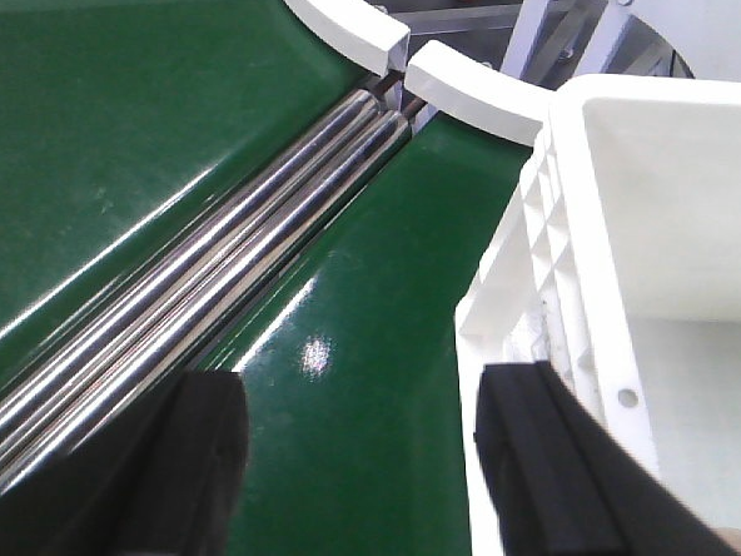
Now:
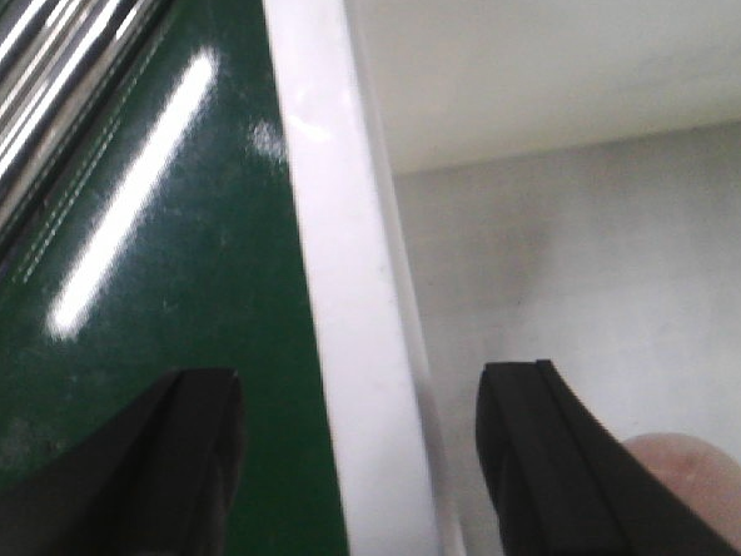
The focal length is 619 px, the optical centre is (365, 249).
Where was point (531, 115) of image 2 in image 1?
[630, 280]
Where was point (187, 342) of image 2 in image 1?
[352, 406]
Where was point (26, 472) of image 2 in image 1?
hidden
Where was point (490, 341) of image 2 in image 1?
hidden
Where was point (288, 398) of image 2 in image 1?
[424, 464]
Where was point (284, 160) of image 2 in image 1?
[438, 292]
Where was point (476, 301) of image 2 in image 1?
hidden
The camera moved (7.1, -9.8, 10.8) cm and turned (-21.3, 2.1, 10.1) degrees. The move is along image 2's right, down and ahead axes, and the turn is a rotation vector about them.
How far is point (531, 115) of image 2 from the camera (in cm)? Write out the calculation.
In image 1: (630, 280)
Lens distortion: small
With the camera's turn undone = (630, 280) rotated by (21.3, -2.1, -10.1) degrees = (600, -4)
Parallax in y = -4 - 115 = -119 px
Pixels from centre = -4 - 249 = -253 px
Depth = (focal length * move down - pixels from centre * move ahead) / parallax = (619 * (-9.8) - (-253) * 10.8) / (-119) = (-6066.2 - (-2732.4)) / (-119) = -3333.8 / (-119) = 28.0 cm
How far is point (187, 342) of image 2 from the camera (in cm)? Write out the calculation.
In image 1: (352, 406)
Lens distortion: small
With the camera's turn undone = (352, 406) rotated by (21.3, -2.1, -10.1) degrees = (337, 175)
Parallax in y = 175 - 342 = -167 px
Pixels from centre = 175 - 249 = -74 px
Depth = (focal length * move down - pixels from centre * move ahead) / parallax = (619 * (-9.8) - (-74) * 10.8) / (-167) = (-6066.2 - (-799.2)) / (-167) = -5267 / (-167) = 31.5 cm
